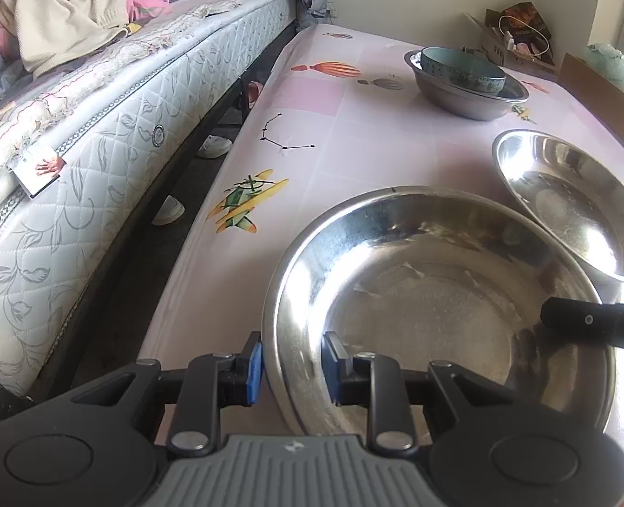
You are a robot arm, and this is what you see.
| the point at x=536, y=239 observed depth (centimetres) | 18.3 |
| depth order the point at x=67, y=367 vs the point at x=456, y=253 - farther | point at x=67, y=367 |
| the point at x=262, y=409 camera range (centimetres) | 15.4 |
| the point at x=510, y=123 to the point at x=67, y=367 straight line (centimetres) | 68.4 |
| the point at x=390, y=37 distance to camera (centimetres) | 161.5 |
